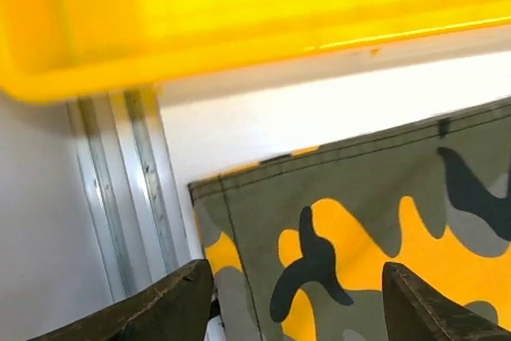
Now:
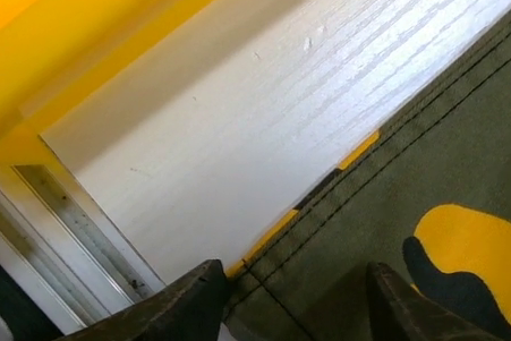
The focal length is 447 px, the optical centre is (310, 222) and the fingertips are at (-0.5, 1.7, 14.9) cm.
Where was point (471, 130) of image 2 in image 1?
[363, 170]
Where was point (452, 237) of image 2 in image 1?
[329, 217]
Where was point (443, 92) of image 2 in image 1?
[358, 144]
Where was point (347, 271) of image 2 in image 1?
[268, 207]
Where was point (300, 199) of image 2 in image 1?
[264, 159]
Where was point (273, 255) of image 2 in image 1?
[236, 179]
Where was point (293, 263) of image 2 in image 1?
[244, 188]
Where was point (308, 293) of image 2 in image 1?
[244, 207]
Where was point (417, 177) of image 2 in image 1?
[326, 178]
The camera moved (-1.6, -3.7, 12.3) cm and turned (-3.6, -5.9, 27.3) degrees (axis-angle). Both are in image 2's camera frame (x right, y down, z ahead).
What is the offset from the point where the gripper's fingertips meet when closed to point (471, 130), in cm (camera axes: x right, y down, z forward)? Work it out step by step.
Same point in image 1: (363, 170)
Lens distortion: small
Without the rotation = (363, 170) rotated by (3.6, 5.9, -27.3) degrees = (372, 111)
Disparity in x = 372 − 471 = -99 px
Pixels from centre = 372 − 310 = 62 px
Depth = (focal length × move right − pixels from centre × move ahead) ÷ disparity = (447 × (-1.6) − 62 × 12.3) ÷ (-99) = (-715.2 − 762.6) ÷ (-99) = -1477.8 ÷ (-99) = 14.9 cm
Right of the camera = (x − centre x) × depth ÷ focal length = (471 − 310) × 14.9 ÷ 447 = 5.4 cm
Down from the camera = (y − centre y) × depth ÷ focal length = (130 − 222) × 14.9 ÷ 447 = -3.1 cm
Offset = (right, down, depth) − fingertips = (5.4, -3.1, 14.9) − (-0.5, 1.7, 14.9) = (5.9, -4.8, 0.0) cm
Between the fingers? no
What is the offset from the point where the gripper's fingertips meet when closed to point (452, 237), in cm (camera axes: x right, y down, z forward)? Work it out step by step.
Same point in image 1: (329, 217)
Lens distortion: small
Without the rotation = (329, 217) rotated by (3.6, 5.9, -27.3) degrees = (363, 171)
Disparity in x = 363 − 452 = -89 px
Pixels from centre = 363 − 310 = 53 px
Depth = (focal length × move right − pixels from centre × move ahead) ÷ disparity = (447 × (-1.6) − 53 × 12.3) ÷ (-89) = (-715.2 − 651.9) ÷ (-89) = -1367.1 ÷ (-89) = 15.4 cm
Right of the camera = (x − centre x) × depth ÷ focal length = (452 − 310) × 15.4 ÷ 447 = 4.9 cm
Down from the camera = (y − centre y) × depth ÷ focal length = (237 − 222) × 15.4 ÷ 447 = 0.5 cm
Offset = (right, down, depth) − fingertips = (4.9, 0.5, 15.4) − (-0.5, 1.7, 14.9) = (5.4, -1.2, 0.5) cm
Between the fingers? no
